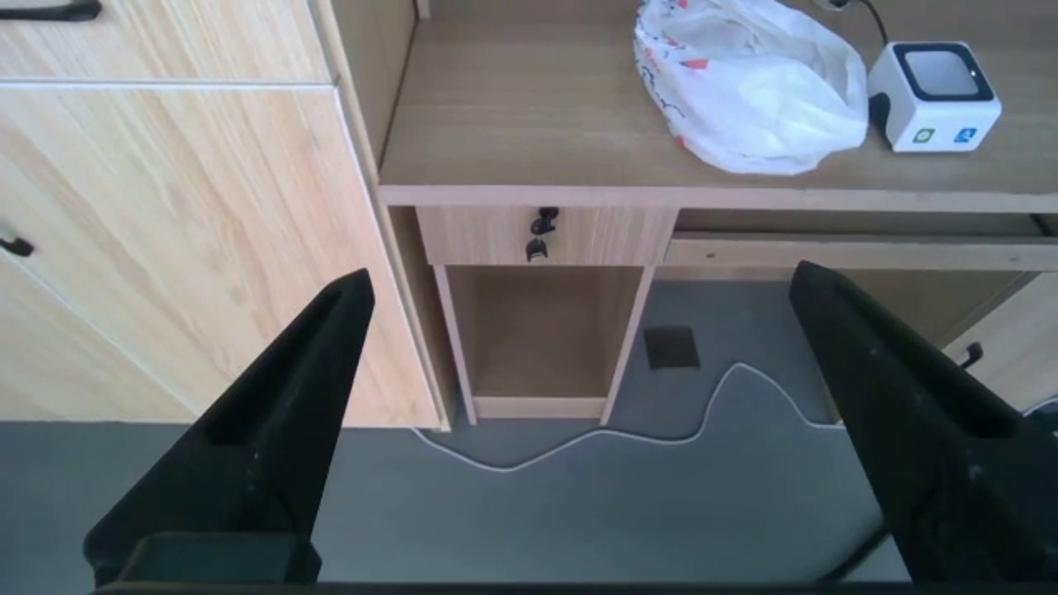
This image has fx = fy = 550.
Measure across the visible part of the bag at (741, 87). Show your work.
True size: about 24.5 cm
Endpoints: (645, 87), (867, 87)
Size in the image = 867 - 645 = 222 px
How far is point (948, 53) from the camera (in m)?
0.608
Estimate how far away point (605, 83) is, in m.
0.662
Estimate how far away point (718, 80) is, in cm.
53.4
